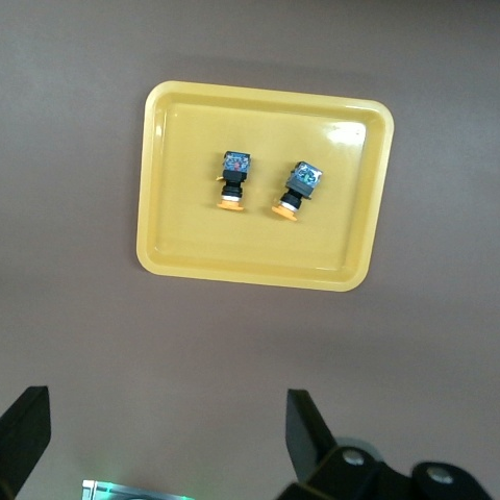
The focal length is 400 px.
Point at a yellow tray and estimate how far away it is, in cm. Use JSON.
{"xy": [190, 239], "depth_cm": 60.3}
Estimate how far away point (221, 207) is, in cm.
59.1
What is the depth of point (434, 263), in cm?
60.3
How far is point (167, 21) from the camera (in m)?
0.539
